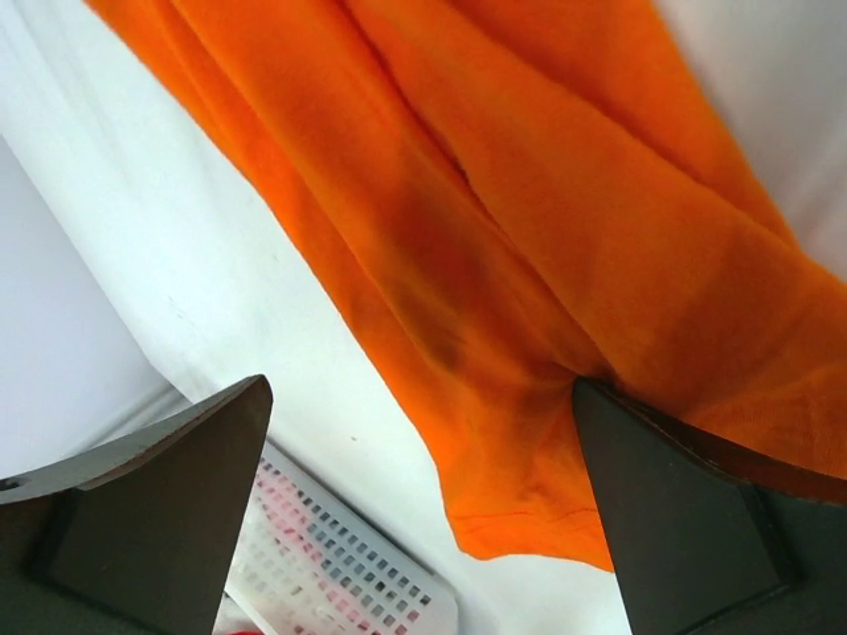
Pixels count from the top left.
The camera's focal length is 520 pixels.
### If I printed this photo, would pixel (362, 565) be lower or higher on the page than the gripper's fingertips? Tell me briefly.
In the photo, pixel (362, 565) appears lower than the gripper's fingertips.

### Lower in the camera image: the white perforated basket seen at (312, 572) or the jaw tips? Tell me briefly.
The white perforated basket seen at (312, 572) is lower in the camera image.

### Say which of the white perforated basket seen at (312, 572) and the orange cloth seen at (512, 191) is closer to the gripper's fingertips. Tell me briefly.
The answer is the orange cloth.

